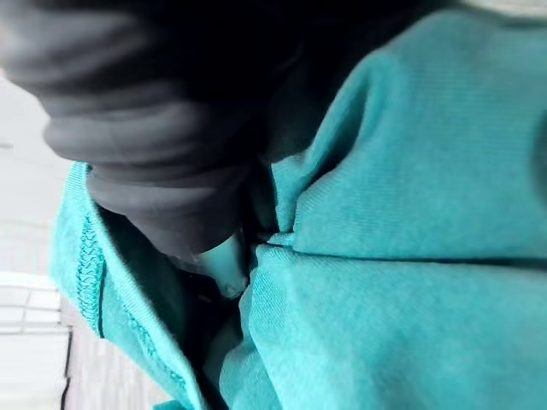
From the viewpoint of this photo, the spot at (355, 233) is 2.4 inches away.
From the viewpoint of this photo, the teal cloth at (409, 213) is 2.2 inches away.
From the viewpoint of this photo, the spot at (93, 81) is 1.7 inches away.
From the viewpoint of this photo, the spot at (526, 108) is 1.8 inches away.
